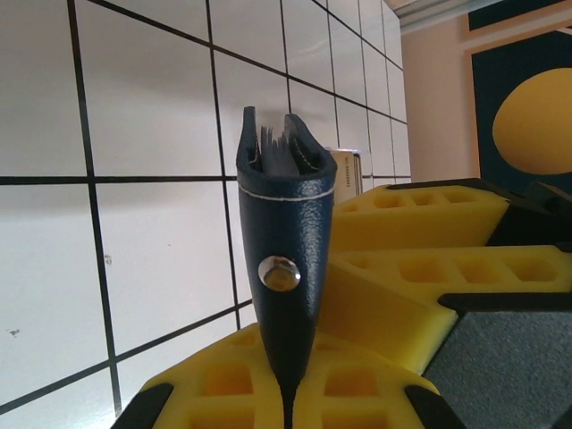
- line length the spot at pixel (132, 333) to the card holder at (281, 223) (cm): 18.5
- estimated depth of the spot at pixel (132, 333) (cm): 20.4
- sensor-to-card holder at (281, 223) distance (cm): 5.4
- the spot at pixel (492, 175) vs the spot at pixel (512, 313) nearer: spot at pixel (512, 313)
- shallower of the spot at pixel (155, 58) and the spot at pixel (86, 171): spot at pixel (86, 171)
